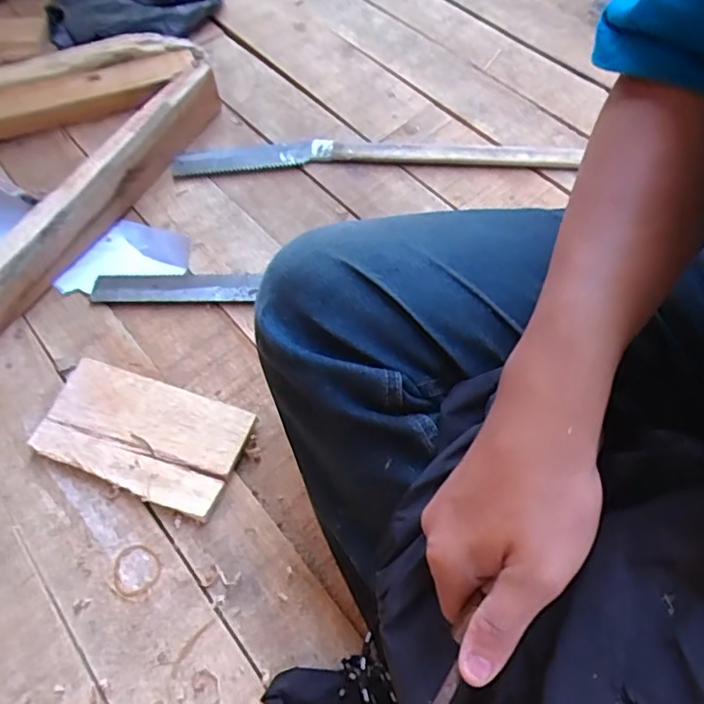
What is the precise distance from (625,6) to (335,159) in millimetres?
472

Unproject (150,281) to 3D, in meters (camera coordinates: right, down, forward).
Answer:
(-0.213, -0.076, 0.633)

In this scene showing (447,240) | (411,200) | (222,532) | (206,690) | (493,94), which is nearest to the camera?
(447,240)

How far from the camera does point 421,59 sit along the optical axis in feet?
2.670

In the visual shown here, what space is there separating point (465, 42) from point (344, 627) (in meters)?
0.763

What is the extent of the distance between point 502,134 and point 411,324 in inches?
18.76

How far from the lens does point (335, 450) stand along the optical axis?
1.224ft

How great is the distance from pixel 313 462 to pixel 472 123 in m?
0.532

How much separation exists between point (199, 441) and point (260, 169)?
360 millimetres

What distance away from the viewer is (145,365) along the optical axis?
1.908 feet

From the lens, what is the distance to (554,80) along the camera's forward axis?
2.520 ft

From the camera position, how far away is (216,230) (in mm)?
673

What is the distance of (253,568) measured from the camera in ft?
1.575

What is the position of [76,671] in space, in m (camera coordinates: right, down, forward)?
(-0.200, 0.233, 0.448)

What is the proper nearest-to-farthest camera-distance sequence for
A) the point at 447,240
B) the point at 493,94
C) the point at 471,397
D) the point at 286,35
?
1. the point at 471,397
2. the point at 447,240
3. the point at 493,94
4. the point at 286,35

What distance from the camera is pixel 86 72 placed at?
0.779 m

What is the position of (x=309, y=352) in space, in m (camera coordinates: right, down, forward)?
(-0.025, 0.000, 0.357)

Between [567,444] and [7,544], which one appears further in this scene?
[7,544]

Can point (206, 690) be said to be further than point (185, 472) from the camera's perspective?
No

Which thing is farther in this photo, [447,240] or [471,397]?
[447,240]

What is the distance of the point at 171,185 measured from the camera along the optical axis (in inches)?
28.06

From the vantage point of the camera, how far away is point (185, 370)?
58.4cm

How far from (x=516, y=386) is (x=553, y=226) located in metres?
0.170
